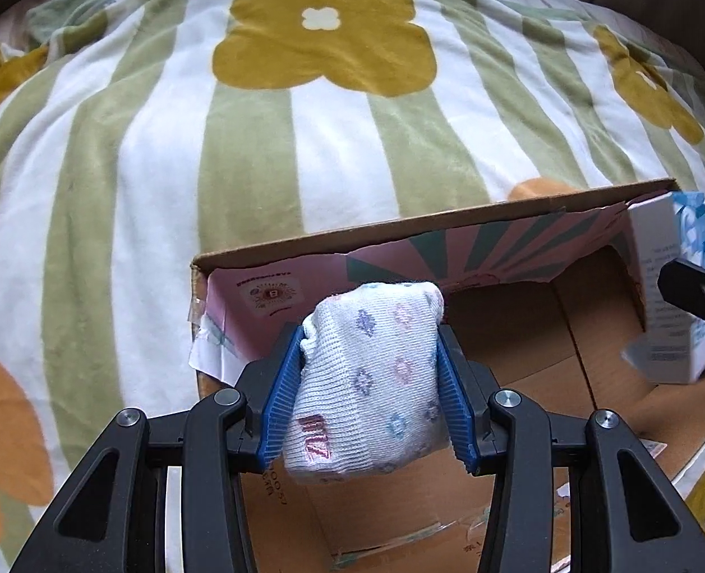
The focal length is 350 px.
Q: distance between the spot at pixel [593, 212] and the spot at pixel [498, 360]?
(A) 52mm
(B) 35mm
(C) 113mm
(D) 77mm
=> C
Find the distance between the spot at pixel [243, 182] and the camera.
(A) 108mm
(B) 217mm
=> B
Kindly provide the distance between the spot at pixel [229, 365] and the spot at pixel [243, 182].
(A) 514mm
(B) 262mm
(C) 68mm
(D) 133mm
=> D
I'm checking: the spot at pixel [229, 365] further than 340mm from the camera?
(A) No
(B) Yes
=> A
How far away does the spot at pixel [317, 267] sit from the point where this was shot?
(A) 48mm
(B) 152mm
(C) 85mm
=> B
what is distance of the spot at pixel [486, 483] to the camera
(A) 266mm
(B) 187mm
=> B
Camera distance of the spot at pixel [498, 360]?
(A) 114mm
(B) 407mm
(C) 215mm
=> C
